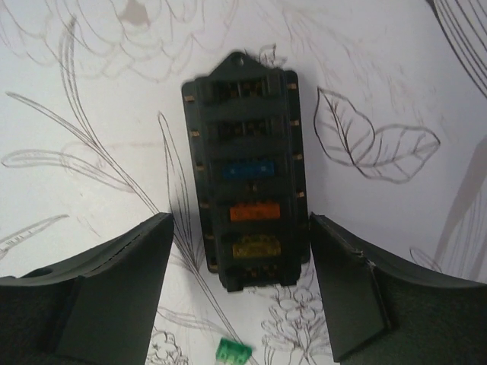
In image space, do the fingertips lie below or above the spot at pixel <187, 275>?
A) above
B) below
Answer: A) above
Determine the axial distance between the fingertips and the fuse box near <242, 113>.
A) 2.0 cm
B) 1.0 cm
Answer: A) 2.0 cm
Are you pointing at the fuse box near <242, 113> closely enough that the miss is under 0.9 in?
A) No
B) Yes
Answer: A) No
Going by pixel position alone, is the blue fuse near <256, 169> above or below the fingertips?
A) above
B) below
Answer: A) above
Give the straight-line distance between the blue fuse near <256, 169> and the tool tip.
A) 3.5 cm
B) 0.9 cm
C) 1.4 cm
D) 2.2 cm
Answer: A) 3.5 cm
